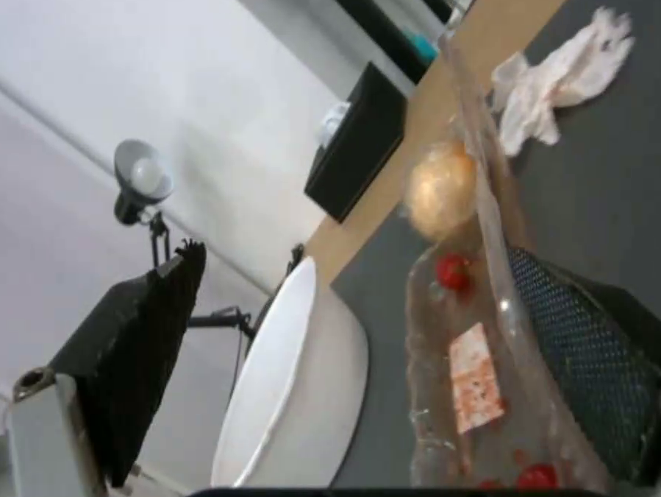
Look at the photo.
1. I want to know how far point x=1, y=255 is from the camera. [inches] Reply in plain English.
The camera is separated from point x=1, y=255 by 36.5 in.
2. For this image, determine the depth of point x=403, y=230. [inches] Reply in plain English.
Along the camera's viewing axis, point x=403, y=230 is 18.8 in out.
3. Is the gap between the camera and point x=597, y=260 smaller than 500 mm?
yes
